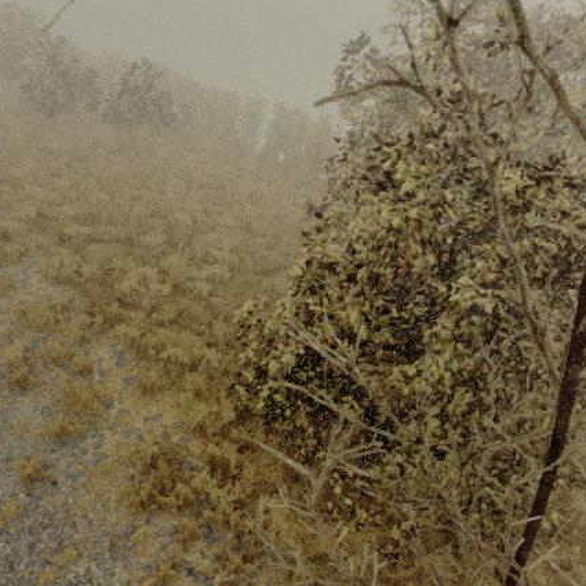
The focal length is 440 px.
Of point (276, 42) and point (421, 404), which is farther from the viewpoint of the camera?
point (276, 42)

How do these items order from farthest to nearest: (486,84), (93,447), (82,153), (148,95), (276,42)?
1. (276,42)
2. (148,95)
3. (82,153)
4. (486,84)
5. (93,447)

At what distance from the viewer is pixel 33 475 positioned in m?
5.92

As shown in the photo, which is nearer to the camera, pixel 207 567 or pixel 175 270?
pixel 207 567

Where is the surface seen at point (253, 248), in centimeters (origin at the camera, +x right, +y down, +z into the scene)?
(-104, -116, 1190)

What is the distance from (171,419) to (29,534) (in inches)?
89.9

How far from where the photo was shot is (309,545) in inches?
225

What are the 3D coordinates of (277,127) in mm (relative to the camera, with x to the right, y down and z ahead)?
(-612, -7172, 19616)

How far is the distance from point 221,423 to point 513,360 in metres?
4.35

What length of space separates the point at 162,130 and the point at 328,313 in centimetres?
1752

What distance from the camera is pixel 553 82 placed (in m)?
1.19

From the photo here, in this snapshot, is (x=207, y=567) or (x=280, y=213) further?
(x=280, y=213)

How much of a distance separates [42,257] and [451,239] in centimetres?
960

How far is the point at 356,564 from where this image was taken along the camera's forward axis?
207 inches

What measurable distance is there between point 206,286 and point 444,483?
663 cm

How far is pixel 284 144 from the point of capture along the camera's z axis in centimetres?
1961

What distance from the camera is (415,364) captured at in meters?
4.26

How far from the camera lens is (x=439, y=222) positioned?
11.9 ft

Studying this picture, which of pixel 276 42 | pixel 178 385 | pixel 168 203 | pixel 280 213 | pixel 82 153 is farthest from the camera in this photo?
pixel 276 42

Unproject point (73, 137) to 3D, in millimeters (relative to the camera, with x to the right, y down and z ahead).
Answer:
(-8268, -5875, 17518)

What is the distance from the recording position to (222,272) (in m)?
10.8
